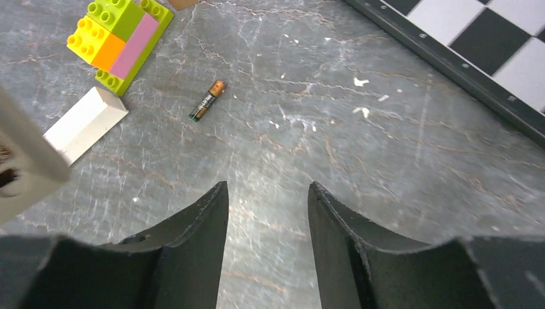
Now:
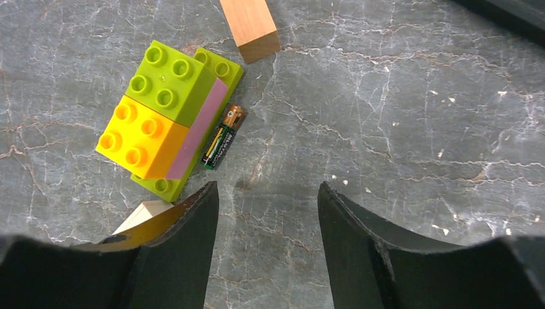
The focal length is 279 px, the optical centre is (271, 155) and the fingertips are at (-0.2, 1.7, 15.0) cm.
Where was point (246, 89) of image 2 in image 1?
[173, 27]
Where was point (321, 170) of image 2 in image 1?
[209, 82]
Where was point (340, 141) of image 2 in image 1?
[223, 64]
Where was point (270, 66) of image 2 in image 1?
[190, 13]
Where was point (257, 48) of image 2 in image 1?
out of view
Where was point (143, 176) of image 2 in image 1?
[90, 61]
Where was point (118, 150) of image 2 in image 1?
[78, 46]
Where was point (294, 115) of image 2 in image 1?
[199, 46]
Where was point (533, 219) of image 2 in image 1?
[329, 121]
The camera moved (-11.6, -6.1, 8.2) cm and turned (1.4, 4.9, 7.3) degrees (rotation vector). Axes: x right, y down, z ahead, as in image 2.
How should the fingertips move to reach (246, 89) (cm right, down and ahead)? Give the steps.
Match in image 1: (173, 27)
Lens distortion: small
Without the rotation = (173, 27) rotated by (-1.4, -4.9, -7.3) degrees = (131, 46)
Disparity in x = 131 − 246 = -115 px
Pixels from centre = 131 − 271 = -140 px
Depth = (focal length × move right − pixels from centre × move ahead) ÷ disparity = (279 × (-11.6) − (-140) × 8.2) ÷ (-115) = (-3236.4 − (-1148)) ÷ (-115) = -2088.4 ÷ (-115) = 18.2 cm
Right of the camera = (x − centre x) × depth ÷ focal length = (246 − 271) × 18.2 ÷ 279 = -1.6 cm
Down from the camera = (y − centre y) × depth ÷ focal length = (89 − 155) × 18.2 ÷ 279 = -4.3 cm
Offset = (right, down, depth) − fingertips = (-1.6, -4.3, 18.2) − (-0.2, 1.7, 15.0) = (-1.4, -6.0, 3.2) cm
If I closed now, would that point be between the fingertips? no
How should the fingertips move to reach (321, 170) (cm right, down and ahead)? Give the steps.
Match in image 1: (209, 82)
Lens distortion: small
Without the rotation = (209, 82) rotated by (-1.4, -4.9, -7.3) degrees = (175, 98)
Disparity in x = 175 − 321 = -146 px
Pixels from centre = 175 − 271 = -96 px
Depth = (focal length × move right − pixels from centre × move ahead) ÷ disparity = (279 × (-11.6) − (-96) × 8.2) ÷ (-146) = (-3236.4 − (-787.2)) ÷ (-146) = -2449.2 ÷ (-146) = 16.8 cm
Right of the camera = (x − centre x) × depth ÷ focal length = (321 − 271) × 16.8 ÷ 279 = 3.0 cm
Down from the camera = (y − centre y) × depth ÷ focal length = (170 − 155) × 16.8 ÷ 279 = 0.9 cm
Offset = (right, down, depth) − fingertips = (3.0, 0.9, 16.8) − (-0.2, 1.7, 15.0) = (3.2, -0.8, 1.8) cm
If I closed now, would that point be between the fingertips? no
